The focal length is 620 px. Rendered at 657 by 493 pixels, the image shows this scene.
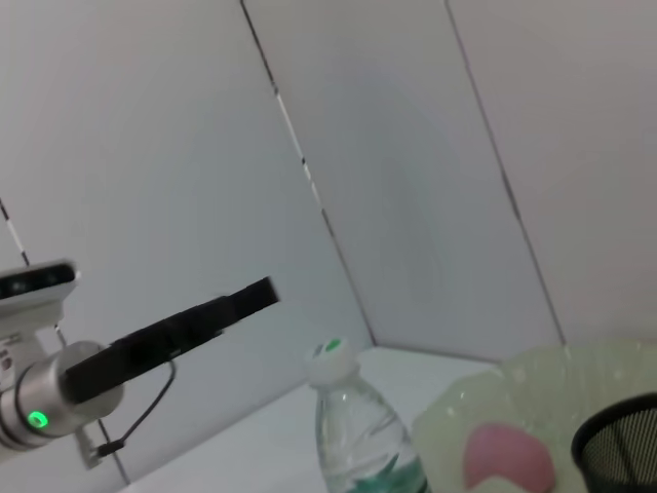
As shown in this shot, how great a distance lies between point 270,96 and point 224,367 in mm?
402

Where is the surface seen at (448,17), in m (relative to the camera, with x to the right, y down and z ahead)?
(0.104, -0.212, 0.578)

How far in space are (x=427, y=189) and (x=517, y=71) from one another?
8.00 inches

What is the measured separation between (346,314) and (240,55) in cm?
41.9

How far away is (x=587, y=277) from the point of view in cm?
56.5

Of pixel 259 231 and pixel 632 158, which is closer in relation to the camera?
pixel 632 158

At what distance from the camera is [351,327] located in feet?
3.217

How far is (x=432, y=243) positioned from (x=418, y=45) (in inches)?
9.25

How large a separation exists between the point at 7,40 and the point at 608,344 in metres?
0.764

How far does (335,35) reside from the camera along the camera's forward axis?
0.743m

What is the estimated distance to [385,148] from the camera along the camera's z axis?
75.0 centimetres

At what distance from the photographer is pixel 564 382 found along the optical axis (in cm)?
55.3

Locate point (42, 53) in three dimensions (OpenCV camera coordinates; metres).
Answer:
(-0.371, -0.246, 0.795)

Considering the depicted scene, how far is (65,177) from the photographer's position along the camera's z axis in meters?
0.807

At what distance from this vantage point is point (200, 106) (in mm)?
878

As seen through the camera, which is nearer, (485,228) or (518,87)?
(518,87)

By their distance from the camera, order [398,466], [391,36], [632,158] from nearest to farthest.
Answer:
1. [398,466]
2. [632,158]
3. [391,36]

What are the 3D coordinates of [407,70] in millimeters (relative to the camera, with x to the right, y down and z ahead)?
(75, -187, 657)

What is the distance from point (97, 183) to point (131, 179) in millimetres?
44

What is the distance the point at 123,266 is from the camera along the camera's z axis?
0.840 m

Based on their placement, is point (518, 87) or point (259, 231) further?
point (259, 231)

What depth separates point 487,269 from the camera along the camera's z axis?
2.239ft

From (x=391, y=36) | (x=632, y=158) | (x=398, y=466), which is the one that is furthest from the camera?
(x=391, y=36)
